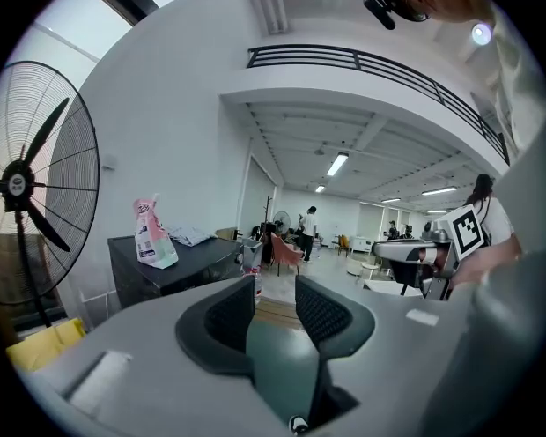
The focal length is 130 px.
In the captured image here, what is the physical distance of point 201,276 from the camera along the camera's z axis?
0.42 m

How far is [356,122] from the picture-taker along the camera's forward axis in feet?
4.84

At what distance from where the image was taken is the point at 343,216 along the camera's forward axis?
4793mm

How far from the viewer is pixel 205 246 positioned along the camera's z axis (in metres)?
0.66

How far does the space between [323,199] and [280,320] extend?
4457 mm

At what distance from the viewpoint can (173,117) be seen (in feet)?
2.51

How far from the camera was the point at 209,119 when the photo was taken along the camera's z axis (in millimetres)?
1142

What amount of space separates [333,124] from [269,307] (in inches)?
110.08

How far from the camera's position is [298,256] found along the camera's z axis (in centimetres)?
282.9

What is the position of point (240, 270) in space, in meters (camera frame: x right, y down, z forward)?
(-0.202, 0.326, 0.797)

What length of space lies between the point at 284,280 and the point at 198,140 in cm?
268.6

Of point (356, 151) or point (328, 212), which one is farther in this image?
point (328, 212)

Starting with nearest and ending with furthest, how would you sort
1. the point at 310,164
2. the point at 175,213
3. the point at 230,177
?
the point at 175,213 < the point at 230,177 < the point at 310,164

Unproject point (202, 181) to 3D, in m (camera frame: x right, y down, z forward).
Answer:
(-0.770, -0.395, 1.314)

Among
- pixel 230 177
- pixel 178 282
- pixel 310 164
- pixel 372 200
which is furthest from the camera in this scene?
pixel 372 200

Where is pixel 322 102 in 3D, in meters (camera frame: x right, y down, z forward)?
(0.527, -1.220, 1.079)

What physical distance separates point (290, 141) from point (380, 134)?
1.67m

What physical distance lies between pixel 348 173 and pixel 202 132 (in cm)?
370.1

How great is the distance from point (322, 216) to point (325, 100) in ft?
14.01

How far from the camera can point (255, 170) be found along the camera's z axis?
3158mm

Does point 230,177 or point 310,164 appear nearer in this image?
point 230,177

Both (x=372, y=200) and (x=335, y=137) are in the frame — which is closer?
(x=335, y=137)

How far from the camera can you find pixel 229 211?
79.68 inches
